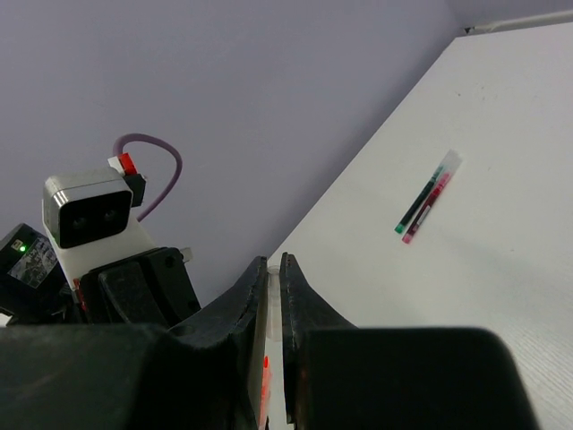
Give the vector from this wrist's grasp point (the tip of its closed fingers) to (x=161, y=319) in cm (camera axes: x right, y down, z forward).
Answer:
(-6.9, 4.0, 5.7)

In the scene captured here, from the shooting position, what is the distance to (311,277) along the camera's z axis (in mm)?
574

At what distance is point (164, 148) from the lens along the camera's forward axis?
0.611m

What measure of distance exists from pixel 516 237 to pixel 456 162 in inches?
6.12

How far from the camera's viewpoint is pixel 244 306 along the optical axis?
0.295ft

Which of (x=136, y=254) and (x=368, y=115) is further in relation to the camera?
(x=368, y=115)

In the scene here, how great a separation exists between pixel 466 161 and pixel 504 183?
72mm

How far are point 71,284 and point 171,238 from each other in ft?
1.577

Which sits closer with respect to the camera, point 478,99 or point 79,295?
point 79,295

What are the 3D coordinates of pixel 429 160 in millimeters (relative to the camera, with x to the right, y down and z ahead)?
(210, -84, 525)

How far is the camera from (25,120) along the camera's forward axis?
0.524 m

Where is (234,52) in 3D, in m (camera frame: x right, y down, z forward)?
(-0.091, -0.277, 0.590)

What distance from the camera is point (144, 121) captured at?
58.8 centimetres

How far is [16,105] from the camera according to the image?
513mm

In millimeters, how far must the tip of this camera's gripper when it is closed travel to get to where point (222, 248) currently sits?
582

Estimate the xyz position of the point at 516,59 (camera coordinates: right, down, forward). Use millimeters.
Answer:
(336, -232, 514)

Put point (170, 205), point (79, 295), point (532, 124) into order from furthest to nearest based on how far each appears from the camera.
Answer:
point (170, 205), point (532, 124), point (79, 295)

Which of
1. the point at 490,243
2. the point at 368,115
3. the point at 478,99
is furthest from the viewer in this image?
the point at 368,115

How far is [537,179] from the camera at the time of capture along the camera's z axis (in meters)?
0.381

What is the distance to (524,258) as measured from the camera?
0.344 metres

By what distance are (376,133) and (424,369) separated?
69.2 cm

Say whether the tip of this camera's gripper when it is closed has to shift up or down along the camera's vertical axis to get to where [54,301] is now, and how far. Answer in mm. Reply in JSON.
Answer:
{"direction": "down", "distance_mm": 42}

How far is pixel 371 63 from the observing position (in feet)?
2.181

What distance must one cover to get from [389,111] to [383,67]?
85 mm

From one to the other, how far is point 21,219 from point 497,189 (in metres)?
0.703

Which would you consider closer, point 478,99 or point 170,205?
point 478,99

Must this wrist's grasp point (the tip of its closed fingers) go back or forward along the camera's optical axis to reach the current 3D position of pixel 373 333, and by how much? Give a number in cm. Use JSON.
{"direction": "back", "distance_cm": 11.6}
